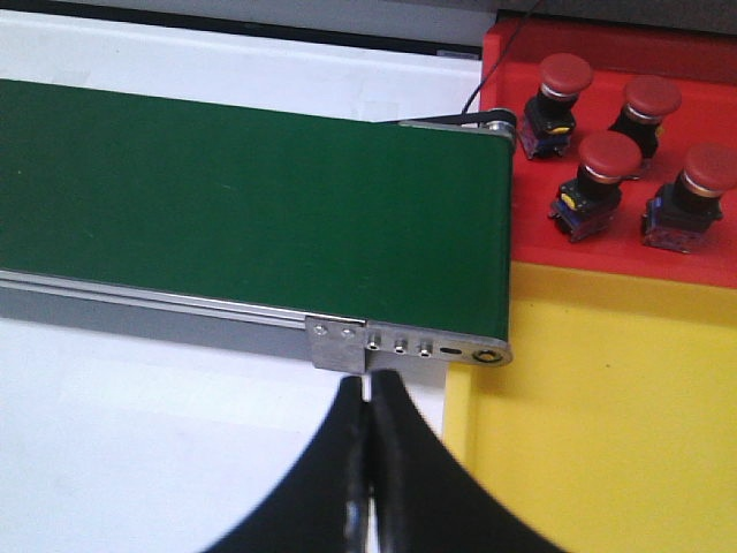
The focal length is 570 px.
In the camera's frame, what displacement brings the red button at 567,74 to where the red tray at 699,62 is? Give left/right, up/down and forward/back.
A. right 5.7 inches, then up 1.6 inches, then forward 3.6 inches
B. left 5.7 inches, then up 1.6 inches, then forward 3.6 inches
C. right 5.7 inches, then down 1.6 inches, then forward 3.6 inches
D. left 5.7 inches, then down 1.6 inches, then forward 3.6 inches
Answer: A
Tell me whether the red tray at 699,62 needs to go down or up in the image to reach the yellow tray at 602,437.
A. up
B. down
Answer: B
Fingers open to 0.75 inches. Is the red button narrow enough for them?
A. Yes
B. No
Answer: B
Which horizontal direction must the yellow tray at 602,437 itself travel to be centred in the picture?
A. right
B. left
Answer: B
